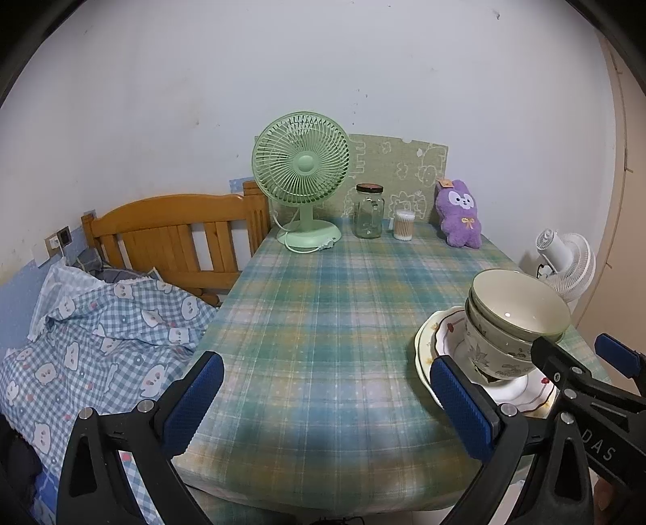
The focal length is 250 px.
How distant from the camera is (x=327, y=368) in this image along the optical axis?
0.971ft

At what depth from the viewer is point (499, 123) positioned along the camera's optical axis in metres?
0.546

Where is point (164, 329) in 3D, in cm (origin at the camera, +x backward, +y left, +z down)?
(-62.6, 48.8, 14.5)

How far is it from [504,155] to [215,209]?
99.2 cm

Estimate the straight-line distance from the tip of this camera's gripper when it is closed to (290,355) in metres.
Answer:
0.199

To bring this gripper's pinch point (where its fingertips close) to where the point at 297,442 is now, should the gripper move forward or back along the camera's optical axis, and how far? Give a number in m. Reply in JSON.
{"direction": "forward", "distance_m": 0.080}

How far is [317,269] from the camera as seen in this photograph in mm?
511

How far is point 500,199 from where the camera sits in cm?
68.5

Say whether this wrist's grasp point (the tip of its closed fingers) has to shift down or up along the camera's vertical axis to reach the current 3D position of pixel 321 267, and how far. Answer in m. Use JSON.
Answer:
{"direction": "up", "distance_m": 0.063}

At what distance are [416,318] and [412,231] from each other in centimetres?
34.8

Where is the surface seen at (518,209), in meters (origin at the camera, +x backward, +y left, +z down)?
(-0.693, -0.721, -0.271)

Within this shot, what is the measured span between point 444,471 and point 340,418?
0.421 feet

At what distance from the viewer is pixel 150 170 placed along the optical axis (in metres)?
0.671

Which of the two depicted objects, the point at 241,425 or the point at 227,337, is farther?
the point at 227,337

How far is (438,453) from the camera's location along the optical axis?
189 mm

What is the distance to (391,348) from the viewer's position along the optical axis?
32.3cm

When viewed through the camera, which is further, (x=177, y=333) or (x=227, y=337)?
(x=177, y=333)

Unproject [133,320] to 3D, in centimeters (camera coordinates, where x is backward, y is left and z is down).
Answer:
(-61.9, 62.1, 12.4)

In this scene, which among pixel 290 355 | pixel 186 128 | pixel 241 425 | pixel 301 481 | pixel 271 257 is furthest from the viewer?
pixel 186 128

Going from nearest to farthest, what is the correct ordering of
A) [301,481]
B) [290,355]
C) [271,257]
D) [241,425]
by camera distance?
[301,481], [241,425], [290,355], [271,257]

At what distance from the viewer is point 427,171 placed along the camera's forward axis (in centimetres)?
67.2

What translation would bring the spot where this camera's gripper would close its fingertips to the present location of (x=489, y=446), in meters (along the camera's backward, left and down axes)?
(0.079, -0.051, 0.016)

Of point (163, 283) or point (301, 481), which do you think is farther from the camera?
point (163, 283)

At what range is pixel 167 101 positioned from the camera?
54.2 cm

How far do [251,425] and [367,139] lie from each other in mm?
732

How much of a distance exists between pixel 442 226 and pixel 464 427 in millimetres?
683

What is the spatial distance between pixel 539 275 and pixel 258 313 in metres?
0.933
